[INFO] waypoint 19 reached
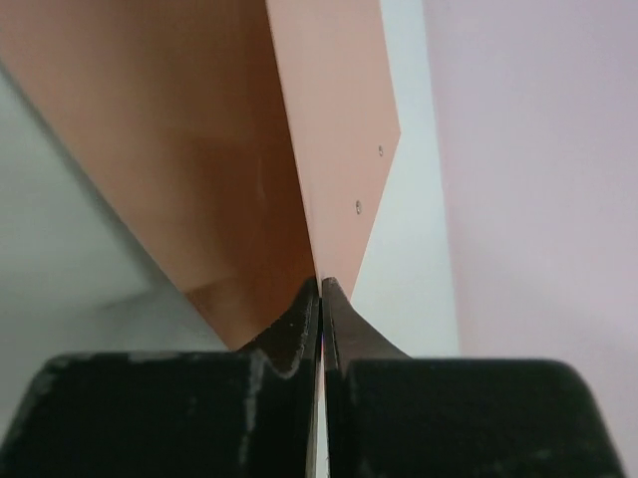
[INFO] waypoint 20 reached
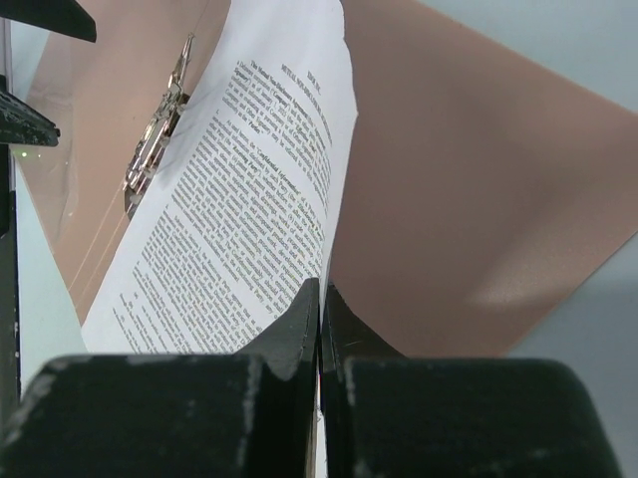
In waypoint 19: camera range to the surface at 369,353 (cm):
7.9
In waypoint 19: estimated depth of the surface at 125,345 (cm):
14.3
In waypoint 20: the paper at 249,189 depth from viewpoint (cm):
21.7
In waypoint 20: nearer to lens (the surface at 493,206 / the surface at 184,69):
surface at 493,206
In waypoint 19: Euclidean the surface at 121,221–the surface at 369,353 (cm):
11.3
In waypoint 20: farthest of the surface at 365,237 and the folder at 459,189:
surface at 365,237
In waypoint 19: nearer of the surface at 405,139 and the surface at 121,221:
surface at 121,221
